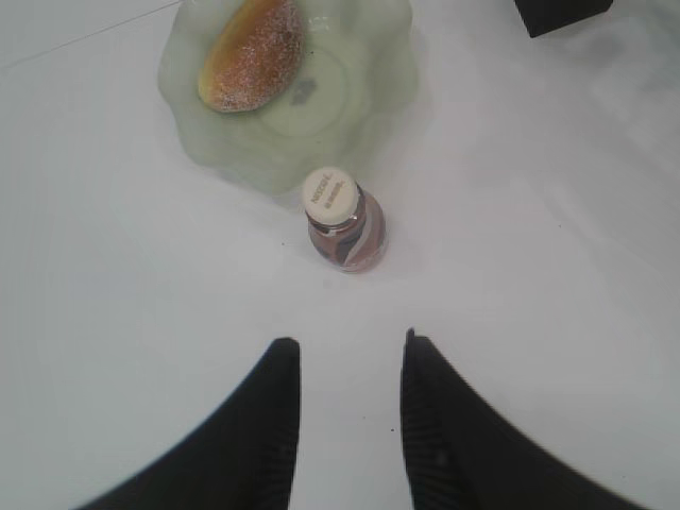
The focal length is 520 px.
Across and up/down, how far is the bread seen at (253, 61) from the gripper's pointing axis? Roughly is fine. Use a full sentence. The sideways and vertical offset from the gripper's axis to the bread seen at (253, 61) is 0.08 m to the left and 0.05 m up.
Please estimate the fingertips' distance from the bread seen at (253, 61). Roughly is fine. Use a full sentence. The distance from the fingertips to the bread seen at (253, 61) is 0.36 m.
